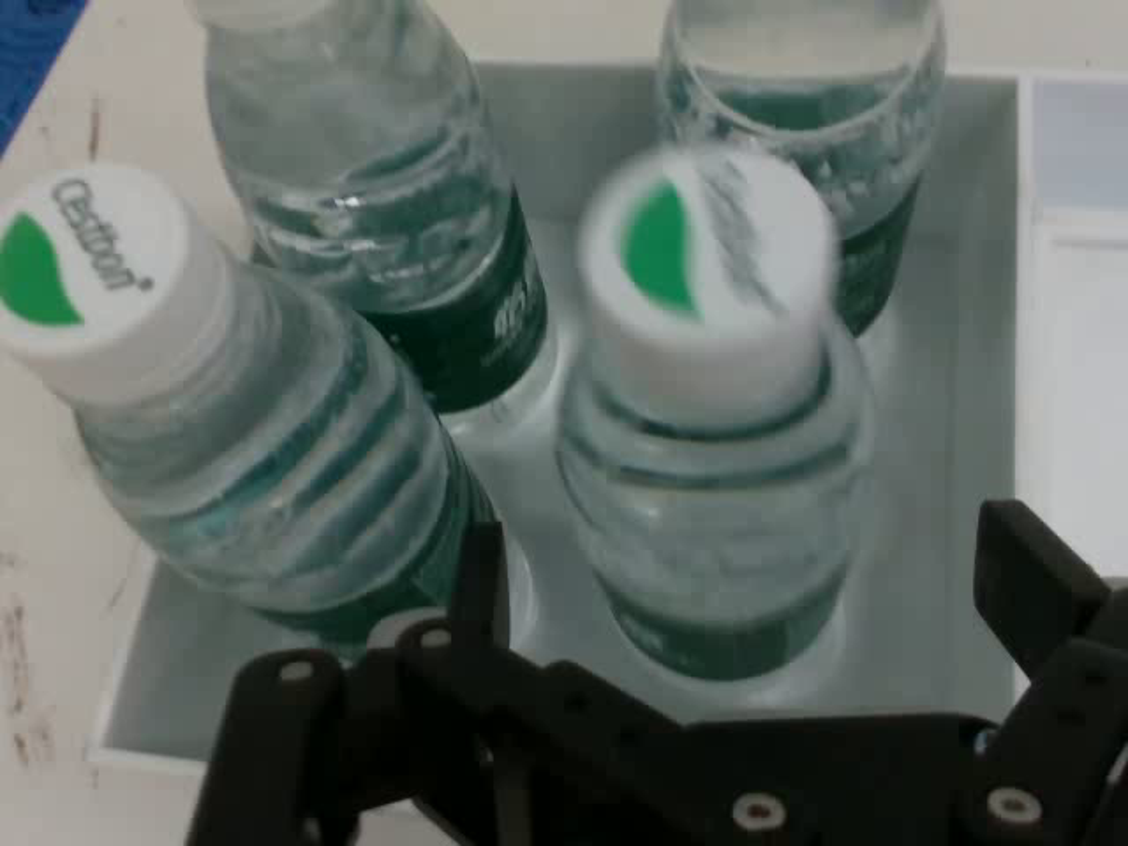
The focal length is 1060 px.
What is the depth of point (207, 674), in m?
0.276
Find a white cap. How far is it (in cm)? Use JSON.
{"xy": [115, 281], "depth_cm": 14.7}
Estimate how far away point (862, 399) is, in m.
0.176
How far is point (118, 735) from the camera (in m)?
0.237
